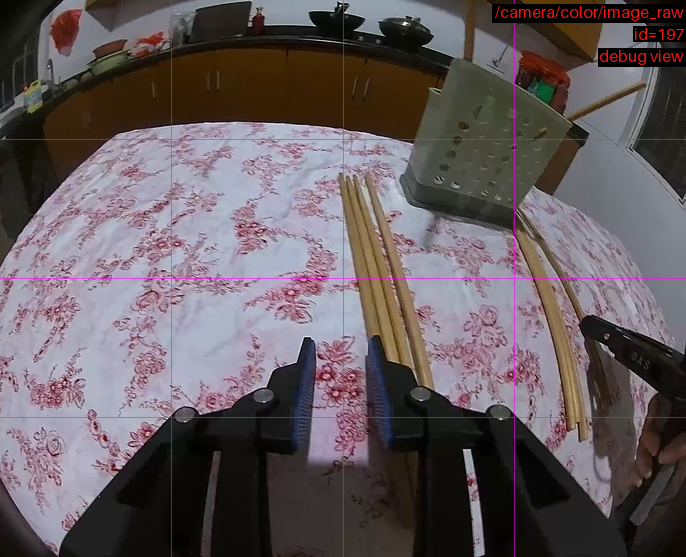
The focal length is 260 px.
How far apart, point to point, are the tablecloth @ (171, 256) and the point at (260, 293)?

~2.8in

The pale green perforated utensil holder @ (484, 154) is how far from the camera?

~7.4in

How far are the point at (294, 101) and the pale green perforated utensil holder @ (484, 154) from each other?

~49.6in

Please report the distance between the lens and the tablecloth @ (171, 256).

~5.9in

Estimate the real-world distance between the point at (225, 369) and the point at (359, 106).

~54.1in

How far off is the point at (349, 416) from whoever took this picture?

~4.5in

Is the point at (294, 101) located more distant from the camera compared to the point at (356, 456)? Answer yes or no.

yes

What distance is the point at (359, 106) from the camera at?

~44.6in

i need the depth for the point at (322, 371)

~4.9in

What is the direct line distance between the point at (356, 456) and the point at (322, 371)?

~1.8in

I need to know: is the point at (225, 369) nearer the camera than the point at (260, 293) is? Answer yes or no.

yes

